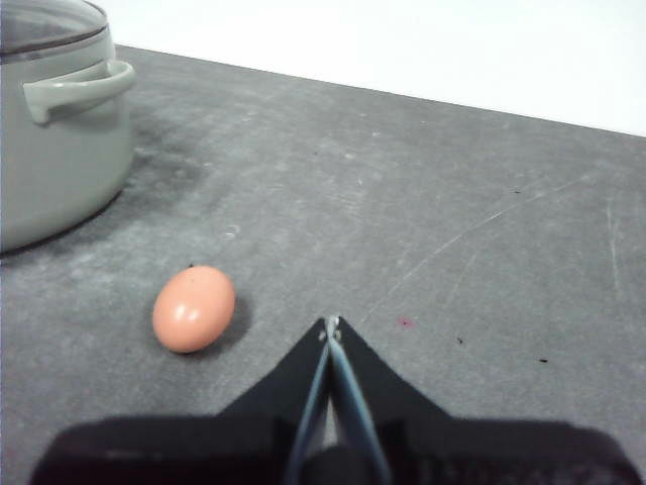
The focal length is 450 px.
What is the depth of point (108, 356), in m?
0.260
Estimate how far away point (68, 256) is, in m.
0.327
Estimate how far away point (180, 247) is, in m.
0.351
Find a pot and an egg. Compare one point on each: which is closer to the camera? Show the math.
Pot: at (56, 131), depth ≈ 28.6 cm
Egg: at (195, 307), depth ≈ 25.1 cm
Comparison: 25.1 < 28.6
Closer: egg
